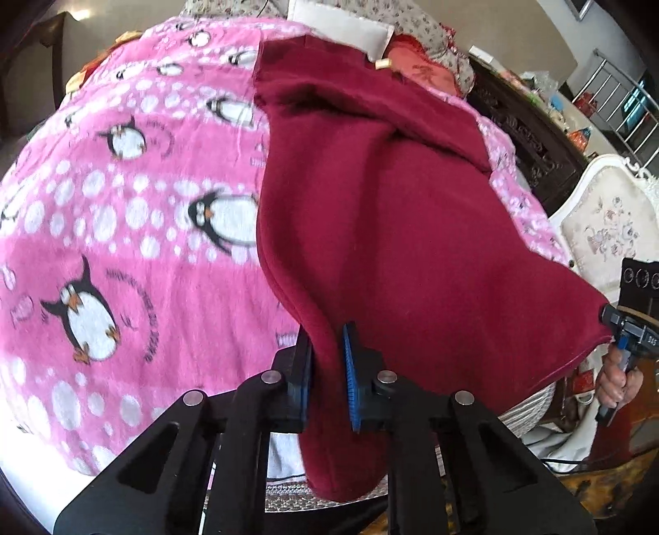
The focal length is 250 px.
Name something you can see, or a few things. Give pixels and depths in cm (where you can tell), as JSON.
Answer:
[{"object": "pink penguin blanket", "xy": [116, 231], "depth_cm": 11.4}, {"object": "dark carved wooden cabinet", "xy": [532, 136]}, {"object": "dark red fleece garment", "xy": [392, 215], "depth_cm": 19.8}, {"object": "white upholstered chair", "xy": [610, 223]}]

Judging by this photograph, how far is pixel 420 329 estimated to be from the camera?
154 millimetres

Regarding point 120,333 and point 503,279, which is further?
point 503,279

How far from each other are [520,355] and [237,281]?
22.9cm

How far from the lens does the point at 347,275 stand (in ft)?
0.503

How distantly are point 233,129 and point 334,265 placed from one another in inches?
6.23

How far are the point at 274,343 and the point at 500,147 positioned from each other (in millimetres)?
788

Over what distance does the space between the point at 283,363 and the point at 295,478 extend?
0.081 metres

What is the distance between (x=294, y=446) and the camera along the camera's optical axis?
0.361ft

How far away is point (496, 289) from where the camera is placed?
0.615 feet

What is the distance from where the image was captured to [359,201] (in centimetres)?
18.3

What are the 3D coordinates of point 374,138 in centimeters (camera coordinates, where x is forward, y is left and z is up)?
(23.5, -5.0, 13.6)

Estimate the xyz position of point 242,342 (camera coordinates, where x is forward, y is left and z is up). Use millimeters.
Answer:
(128, 45, -39)

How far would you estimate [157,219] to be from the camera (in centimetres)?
13.1

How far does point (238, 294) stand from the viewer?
139 mm

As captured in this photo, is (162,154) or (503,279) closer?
(162,154)

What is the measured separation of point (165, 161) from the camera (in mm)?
148

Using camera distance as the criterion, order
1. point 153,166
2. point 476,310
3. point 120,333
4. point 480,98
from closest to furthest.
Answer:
point 120,333
point 153,166
point 476,310
point 480,98
